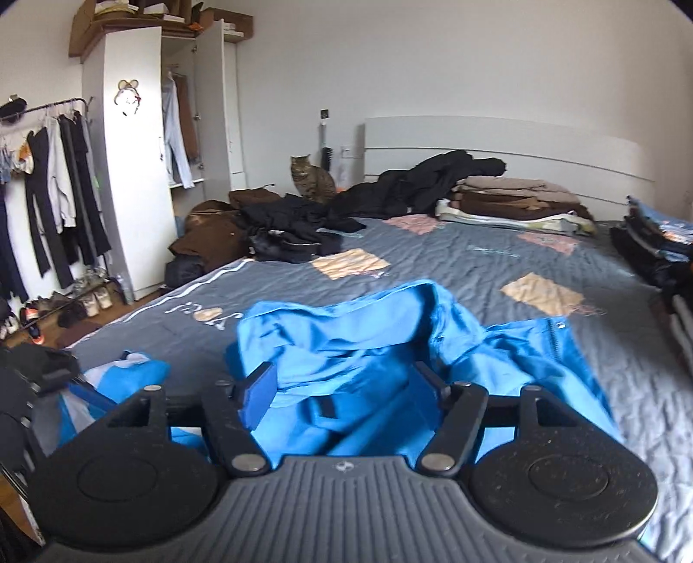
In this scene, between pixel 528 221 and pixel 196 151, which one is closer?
pixel 528 221

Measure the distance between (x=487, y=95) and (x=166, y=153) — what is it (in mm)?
2087

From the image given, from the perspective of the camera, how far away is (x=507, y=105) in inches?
52.08

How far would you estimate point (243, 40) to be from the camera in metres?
1.90

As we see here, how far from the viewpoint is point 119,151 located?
1.45 metres

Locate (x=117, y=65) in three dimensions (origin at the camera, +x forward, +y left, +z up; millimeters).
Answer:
(1200, 1358, 1365)

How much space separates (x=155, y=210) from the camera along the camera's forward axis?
1752mm

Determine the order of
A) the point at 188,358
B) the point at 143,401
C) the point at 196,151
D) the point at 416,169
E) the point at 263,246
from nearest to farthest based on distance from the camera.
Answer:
the point at 143,401, the point at 188,358, the point at 263,246, the point at 416,169, the point at 196,151

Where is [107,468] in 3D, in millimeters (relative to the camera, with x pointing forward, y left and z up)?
(46, 50, -38)

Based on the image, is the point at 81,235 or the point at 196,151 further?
the point at 196,151

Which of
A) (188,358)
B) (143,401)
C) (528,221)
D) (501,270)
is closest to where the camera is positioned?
(143,401)

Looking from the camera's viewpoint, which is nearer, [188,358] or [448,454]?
[448,454]

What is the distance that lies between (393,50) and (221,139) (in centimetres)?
124.4

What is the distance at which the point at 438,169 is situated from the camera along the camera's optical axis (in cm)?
128.5

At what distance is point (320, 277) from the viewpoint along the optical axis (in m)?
0.81

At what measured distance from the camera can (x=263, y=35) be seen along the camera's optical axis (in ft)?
5.93

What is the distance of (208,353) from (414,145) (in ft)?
5.15

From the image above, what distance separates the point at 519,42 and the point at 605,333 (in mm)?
1603

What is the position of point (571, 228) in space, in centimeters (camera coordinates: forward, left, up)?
(106.5, -95.1, 26.0)

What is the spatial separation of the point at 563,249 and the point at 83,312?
2.62 meters

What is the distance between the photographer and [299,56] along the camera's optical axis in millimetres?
1783

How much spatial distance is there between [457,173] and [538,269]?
61.2cm

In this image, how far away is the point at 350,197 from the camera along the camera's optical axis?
1.49 m
